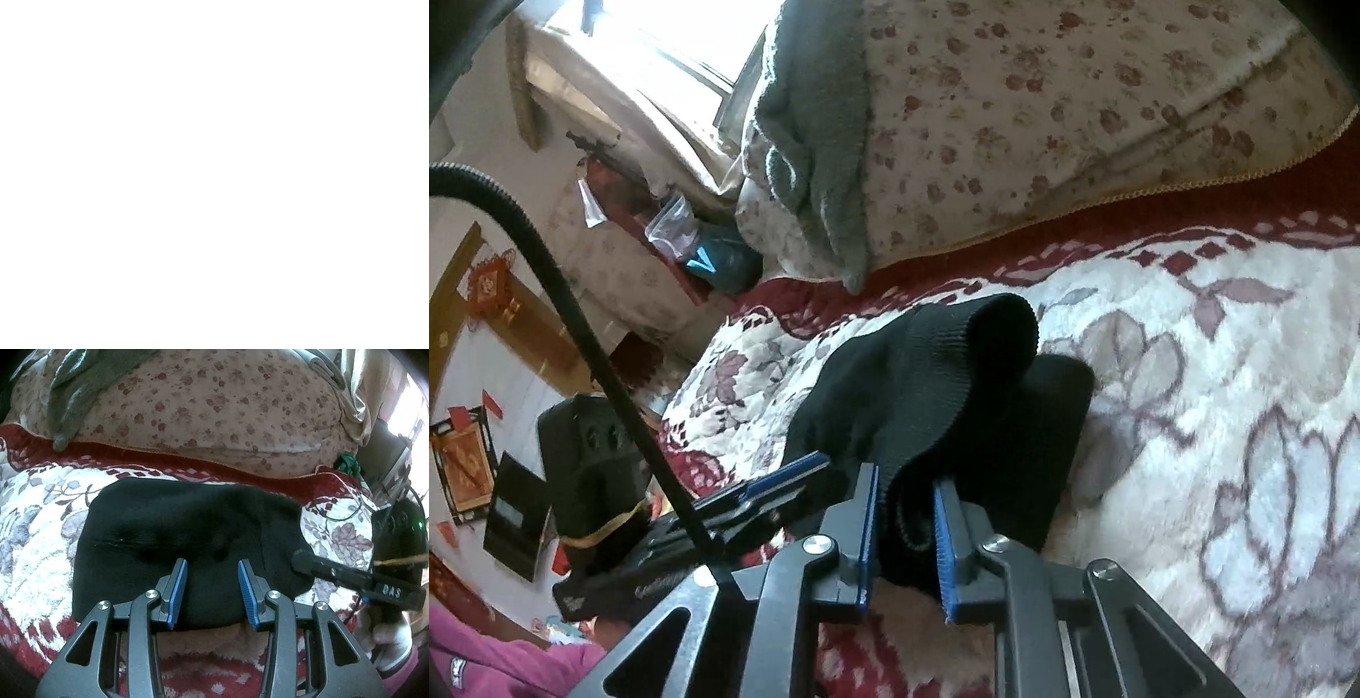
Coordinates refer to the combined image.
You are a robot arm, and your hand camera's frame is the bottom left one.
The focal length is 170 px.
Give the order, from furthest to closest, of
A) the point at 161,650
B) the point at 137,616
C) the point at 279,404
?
the point at 279,404 → the point at 161,650 → the point at 137,616

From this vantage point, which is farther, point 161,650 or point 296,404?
point 296,404

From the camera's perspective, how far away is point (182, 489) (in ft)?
0.526

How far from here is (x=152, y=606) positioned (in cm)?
7.1

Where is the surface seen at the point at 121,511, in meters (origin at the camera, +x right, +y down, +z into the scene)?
(-0.084, -0.012, 0.135)

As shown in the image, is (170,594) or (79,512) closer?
(170,594)

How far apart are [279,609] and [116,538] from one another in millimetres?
129

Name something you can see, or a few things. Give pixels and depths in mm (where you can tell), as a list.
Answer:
- floral blanket [34, 536]
- black pants [171, 542]: 133 mm

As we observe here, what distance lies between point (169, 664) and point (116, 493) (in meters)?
0.179

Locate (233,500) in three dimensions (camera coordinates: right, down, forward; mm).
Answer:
(20, -24, 158)

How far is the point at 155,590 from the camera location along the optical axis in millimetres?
81

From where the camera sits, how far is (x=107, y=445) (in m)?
0.328

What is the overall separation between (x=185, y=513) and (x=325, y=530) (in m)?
0.429

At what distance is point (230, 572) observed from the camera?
0.134 m

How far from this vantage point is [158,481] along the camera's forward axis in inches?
6.43

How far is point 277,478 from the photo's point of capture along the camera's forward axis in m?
0.499

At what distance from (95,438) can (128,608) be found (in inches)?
17.69

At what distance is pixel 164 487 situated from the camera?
0.161 meters
